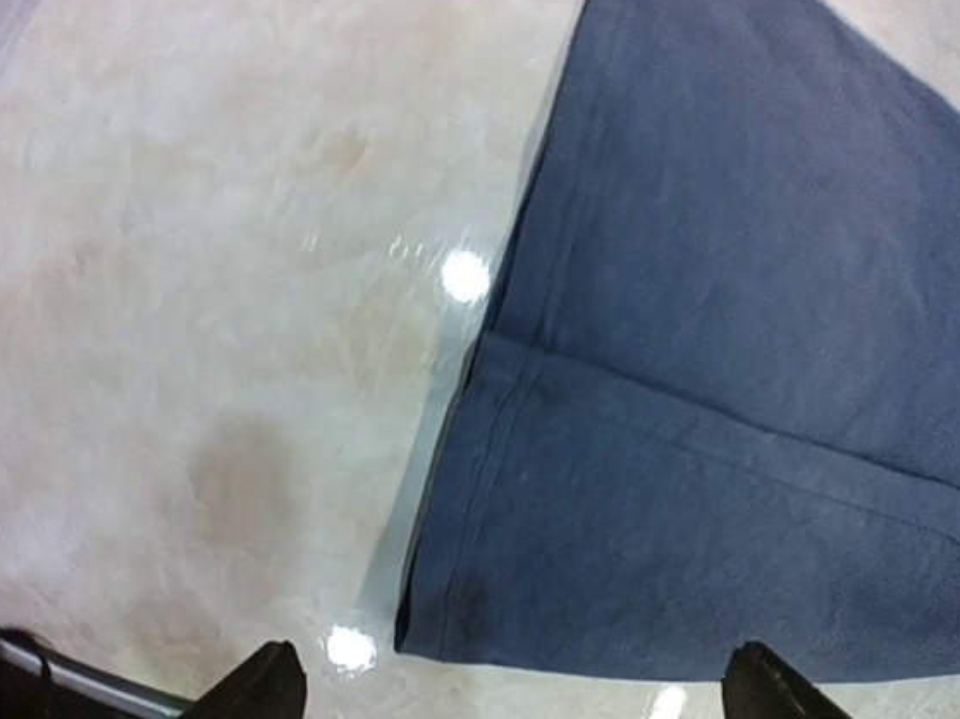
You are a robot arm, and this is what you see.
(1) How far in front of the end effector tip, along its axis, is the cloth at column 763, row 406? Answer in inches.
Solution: around 6.5 in
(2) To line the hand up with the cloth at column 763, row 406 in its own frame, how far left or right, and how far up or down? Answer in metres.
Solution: 0.116 m to the right, 0.032 m down
